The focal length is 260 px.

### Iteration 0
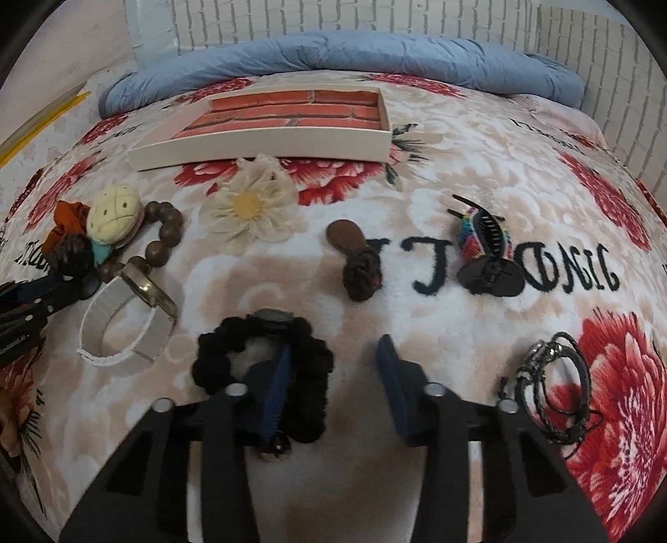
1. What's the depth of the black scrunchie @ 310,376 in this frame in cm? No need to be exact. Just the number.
10
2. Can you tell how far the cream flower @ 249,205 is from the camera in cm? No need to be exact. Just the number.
16
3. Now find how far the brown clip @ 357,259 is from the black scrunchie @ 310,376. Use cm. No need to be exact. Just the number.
6
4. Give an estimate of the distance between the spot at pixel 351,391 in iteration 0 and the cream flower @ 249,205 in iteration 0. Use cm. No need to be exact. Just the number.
13
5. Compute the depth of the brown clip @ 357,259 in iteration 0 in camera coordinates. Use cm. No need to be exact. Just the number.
13

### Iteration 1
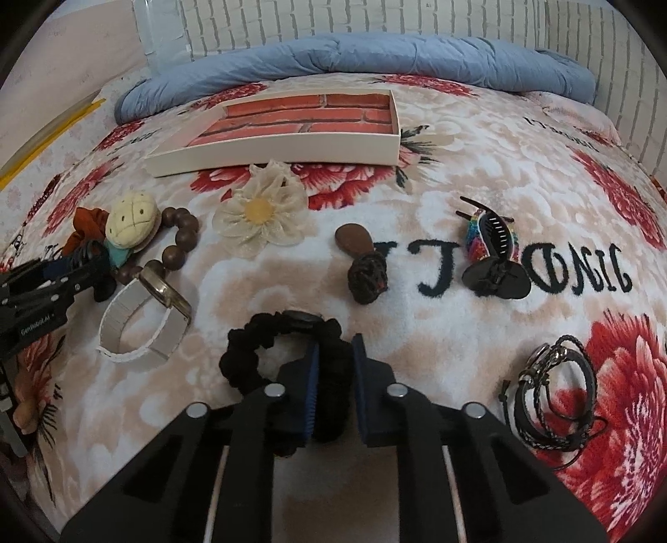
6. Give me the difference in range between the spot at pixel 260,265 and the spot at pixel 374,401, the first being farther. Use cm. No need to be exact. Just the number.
10
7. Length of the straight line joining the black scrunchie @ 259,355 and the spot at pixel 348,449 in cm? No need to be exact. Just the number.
7

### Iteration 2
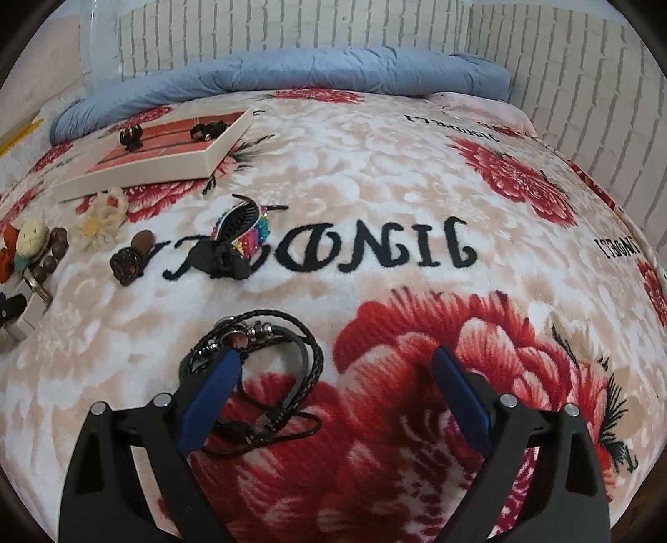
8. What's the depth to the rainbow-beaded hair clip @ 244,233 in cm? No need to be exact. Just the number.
17

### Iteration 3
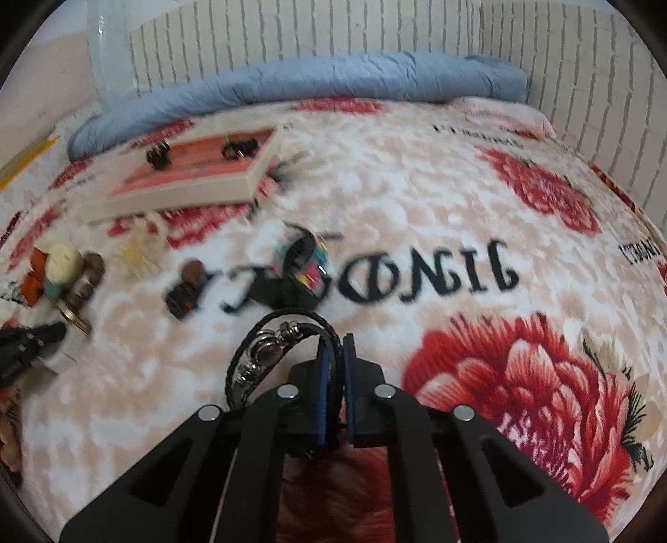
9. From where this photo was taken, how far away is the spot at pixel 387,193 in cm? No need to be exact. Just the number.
27

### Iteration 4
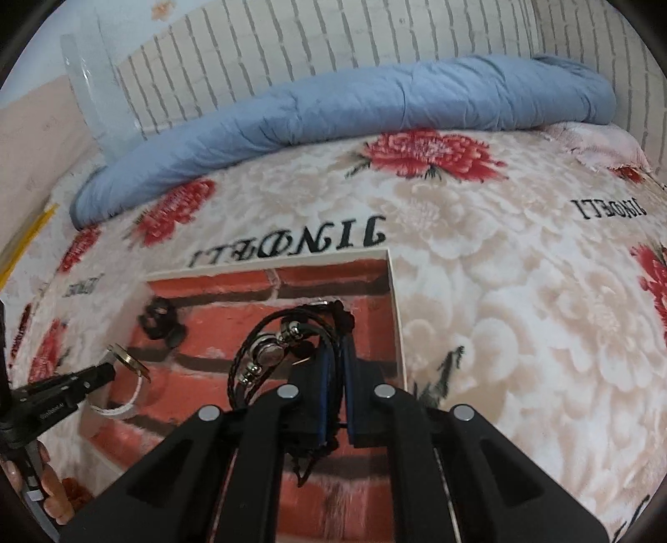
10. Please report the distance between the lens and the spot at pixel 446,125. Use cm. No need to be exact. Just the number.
48
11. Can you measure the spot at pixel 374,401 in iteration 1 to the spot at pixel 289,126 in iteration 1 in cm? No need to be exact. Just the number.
37
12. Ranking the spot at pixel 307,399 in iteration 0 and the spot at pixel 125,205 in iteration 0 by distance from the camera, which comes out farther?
spot at pixel 125,205 in iteration 0

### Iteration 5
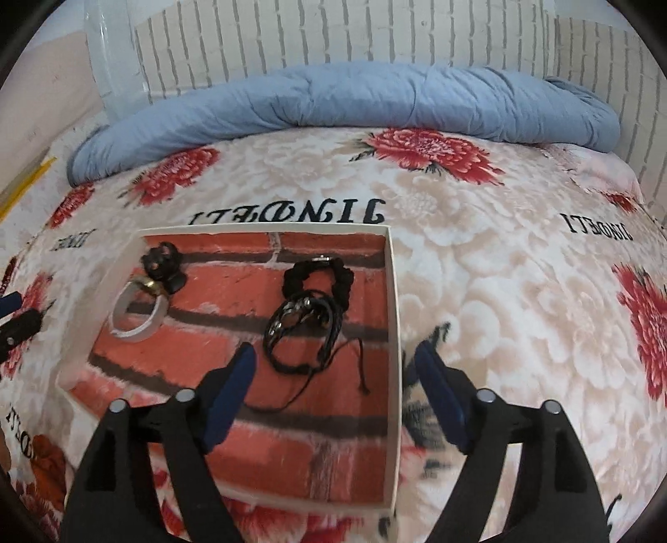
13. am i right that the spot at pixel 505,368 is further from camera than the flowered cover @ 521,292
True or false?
False.
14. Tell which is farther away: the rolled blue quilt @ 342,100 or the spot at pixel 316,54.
spot at pixel 316,54
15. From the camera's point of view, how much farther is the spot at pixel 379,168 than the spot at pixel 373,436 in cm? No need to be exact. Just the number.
23
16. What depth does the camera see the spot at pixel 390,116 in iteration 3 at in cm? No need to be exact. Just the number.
53
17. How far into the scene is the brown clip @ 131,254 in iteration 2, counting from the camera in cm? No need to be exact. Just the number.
15
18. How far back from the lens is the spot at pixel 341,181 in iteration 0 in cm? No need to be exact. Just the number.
22
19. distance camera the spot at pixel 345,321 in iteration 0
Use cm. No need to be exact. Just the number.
13
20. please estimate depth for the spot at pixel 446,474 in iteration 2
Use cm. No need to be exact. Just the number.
8
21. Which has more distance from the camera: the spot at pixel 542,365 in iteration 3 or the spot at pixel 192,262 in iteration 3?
spot at pixel 192,262 in iteration 3
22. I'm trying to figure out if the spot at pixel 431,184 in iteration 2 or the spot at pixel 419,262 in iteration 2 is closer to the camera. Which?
spot at pixel 419,262 in iteration 2
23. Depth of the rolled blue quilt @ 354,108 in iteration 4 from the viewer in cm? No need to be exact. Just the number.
48
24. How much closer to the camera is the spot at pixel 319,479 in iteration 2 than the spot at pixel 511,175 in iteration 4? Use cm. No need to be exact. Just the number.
25
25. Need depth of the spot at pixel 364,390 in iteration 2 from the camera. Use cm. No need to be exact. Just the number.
11
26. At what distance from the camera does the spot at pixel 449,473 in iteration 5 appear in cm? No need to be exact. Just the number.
13
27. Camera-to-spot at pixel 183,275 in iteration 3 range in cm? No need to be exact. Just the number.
20
